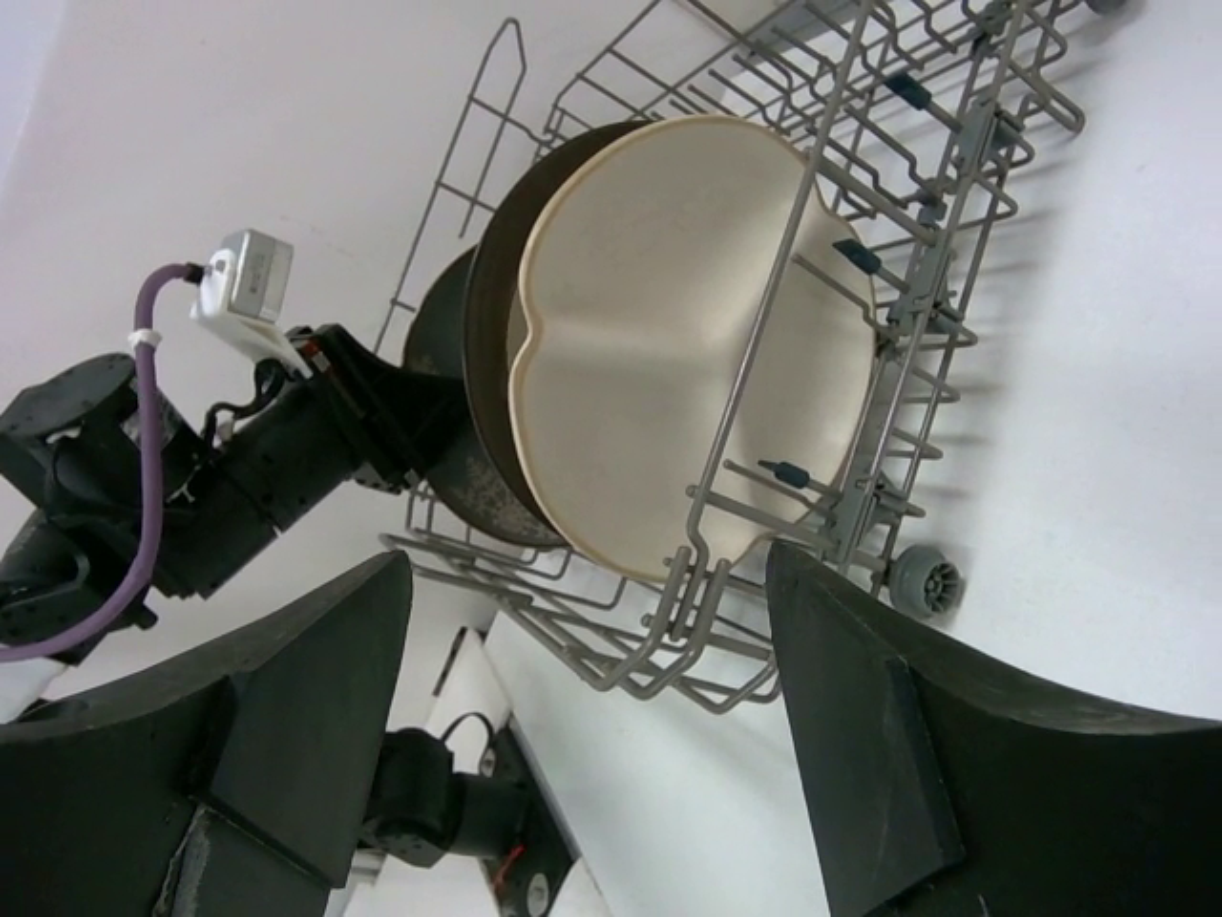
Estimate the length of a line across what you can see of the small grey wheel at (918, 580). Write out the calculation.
Physical size ≈ 3.4 cm
Opposite edges: (896, 558), (948, 609)
Apparent size = √((948 - 896)² + (609 - 558)²) = 73 px
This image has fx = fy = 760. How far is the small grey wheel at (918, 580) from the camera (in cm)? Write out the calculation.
Distance from the camera = focal length × physical size / apparent size = 760 × 3.4 / 73 = 35.4 cm
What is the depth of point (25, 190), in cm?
64.1
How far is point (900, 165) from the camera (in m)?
0.469
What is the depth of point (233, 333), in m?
0.369
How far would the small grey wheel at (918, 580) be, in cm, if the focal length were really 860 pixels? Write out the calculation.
Distance from the camera = focal length × physical size / apparent size = 860 × 3.4 / 73 = 40.1 cm
